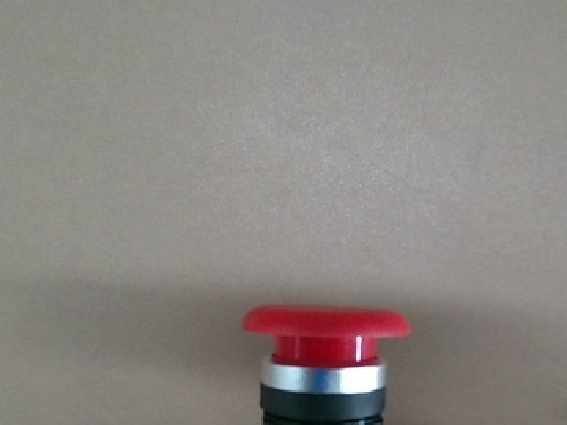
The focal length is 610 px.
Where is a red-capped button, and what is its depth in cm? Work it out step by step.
Location: (315, 336)
Endpoints: (326, 307), (326, 367)
Span in the image = 367 − 307 = 60 px
Real span ≈ 1.5 cm
Distance from the camera = focal length × real span ÷ span in the image = 610 × 1.5 ÷ 60 = 15.2 cm
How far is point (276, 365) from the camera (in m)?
0.142
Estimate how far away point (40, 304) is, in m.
0.232
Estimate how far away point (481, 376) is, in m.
0.237
